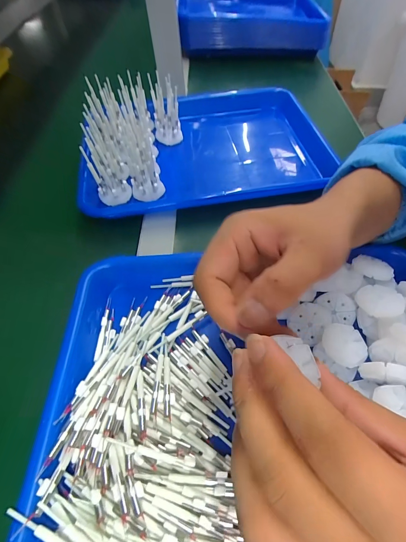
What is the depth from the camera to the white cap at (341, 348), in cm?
24.5
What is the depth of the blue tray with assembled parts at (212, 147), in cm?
41.5
